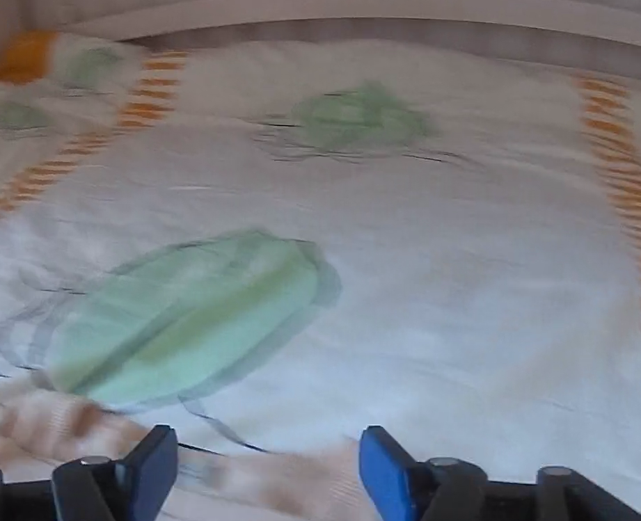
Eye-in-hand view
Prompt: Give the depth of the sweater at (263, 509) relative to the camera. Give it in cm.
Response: Its depth is about 23.1 centimeters.

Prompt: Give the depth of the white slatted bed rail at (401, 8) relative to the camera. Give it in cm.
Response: The camera is 96.2 centimeters from the white slatted bed rail at (401, 8).

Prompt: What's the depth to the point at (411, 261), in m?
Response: It's 0.461 meters away.

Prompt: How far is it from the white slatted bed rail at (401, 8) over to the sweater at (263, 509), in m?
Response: Close to 0.987 meters.

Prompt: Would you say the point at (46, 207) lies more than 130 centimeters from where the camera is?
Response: No

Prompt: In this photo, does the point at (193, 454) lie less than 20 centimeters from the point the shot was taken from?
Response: No

